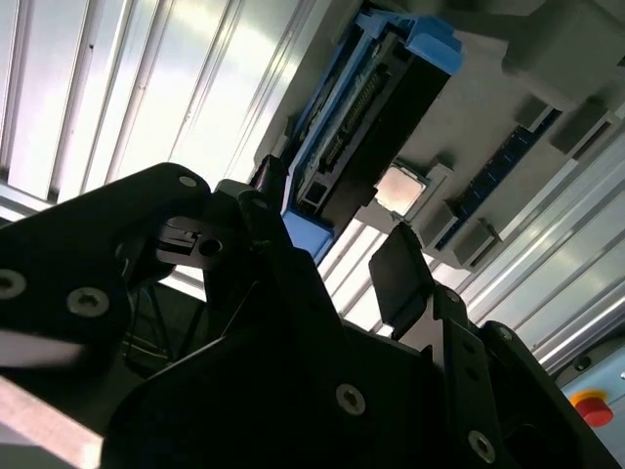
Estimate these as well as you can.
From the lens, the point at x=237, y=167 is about 12.1 in away.
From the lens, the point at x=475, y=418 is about 2.8 in away.
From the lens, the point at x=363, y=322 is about 15.5 in away.
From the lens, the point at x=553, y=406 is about 3.6 in away.
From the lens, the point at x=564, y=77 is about 5.1 in away.
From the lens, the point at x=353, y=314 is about 15.2 in away.
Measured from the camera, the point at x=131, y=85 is 10.9 in away.
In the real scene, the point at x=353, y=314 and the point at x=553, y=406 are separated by 11.8 in, point to point.
